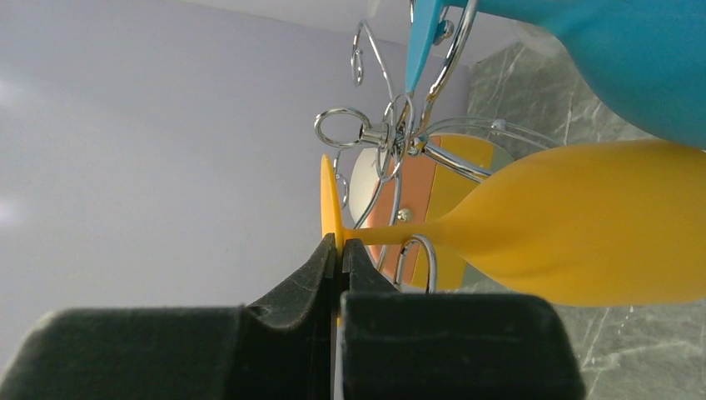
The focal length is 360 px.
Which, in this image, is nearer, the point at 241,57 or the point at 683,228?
the point at 683,228

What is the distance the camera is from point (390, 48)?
2.458ft

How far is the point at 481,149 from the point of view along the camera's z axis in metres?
0.50

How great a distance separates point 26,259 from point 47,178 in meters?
0.14

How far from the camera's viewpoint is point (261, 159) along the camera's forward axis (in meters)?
0.70

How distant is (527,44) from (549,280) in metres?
0.56

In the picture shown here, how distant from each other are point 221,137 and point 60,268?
0.36 metres

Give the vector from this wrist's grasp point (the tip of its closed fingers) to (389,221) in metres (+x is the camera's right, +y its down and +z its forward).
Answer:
(0.046, 0.012, 0.344)

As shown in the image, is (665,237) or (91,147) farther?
(91,147)

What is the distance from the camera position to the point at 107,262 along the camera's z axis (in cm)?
64.0

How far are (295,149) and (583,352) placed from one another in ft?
1.85

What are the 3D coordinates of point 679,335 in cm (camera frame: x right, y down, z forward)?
(30.6, 13.1, 34.1)

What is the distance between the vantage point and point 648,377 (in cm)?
36.4

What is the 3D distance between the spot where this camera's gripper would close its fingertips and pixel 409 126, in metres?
0.09

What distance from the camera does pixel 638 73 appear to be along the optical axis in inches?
5.80

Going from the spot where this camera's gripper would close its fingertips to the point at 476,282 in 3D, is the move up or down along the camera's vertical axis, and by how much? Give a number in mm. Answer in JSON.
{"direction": "down", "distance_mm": 119}

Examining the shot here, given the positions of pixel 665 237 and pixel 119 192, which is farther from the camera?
pixel 119 192

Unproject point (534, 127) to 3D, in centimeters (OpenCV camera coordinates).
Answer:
(27.3, -11.0, 56.3)

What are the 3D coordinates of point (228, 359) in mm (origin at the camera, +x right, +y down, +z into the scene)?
(-11, 14, 30)

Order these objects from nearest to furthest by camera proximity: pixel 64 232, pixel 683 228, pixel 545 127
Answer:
pixel 683 228 → pixel 545 127 → pixel 64 232

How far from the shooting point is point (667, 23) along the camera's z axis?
134 millimetres

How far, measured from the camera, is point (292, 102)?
0.71 meters

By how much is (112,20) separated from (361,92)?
45.9 cm

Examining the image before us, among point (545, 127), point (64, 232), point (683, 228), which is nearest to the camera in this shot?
point (683, 228)

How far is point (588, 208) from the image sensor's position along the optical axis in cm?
14.6

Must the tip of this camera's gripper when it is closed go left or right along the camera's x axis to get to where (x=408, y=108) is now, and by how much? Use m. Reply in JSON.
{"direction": "right", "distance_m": 0.034}
